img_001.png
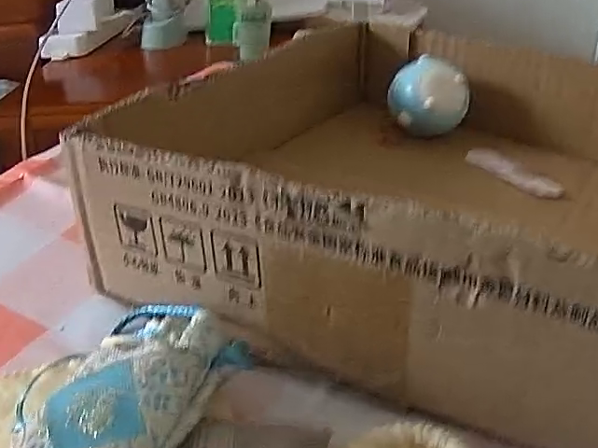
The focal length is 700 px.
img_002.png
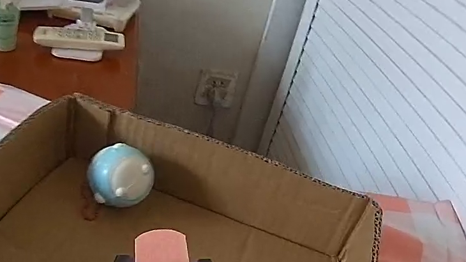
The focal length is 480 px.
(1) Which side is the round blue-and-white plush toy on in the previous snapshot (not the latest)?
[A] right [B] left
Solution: A
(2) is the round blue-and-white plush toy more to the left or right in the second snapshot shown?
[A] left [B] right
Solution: A
